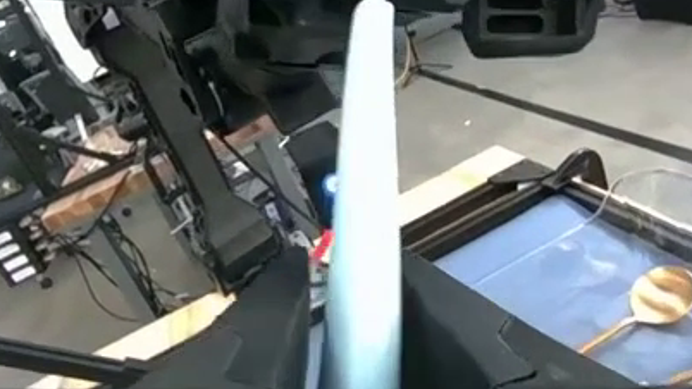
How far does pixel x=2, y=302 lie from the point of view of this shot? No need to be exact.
329 centimetres
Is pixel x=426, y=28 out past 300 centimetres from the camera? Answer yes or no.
yes
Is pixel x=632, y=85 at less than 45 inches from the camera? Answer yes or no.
no
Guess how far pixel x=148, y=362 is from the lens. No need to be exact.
62 centimetres
